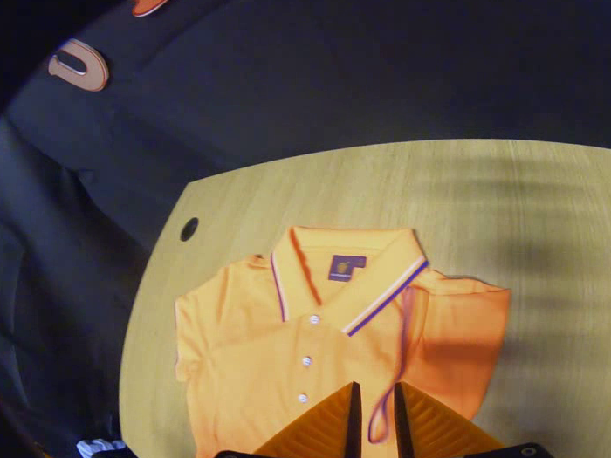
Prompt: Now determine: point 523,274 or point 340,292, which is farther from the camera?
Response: point 340,292

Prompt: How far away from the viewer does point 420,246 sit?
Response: 24.6 centimeters

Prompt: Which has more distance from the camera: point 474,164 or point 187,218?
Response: point 187,218

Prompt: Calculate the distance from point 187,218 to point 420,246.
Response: 44.7 centimeters

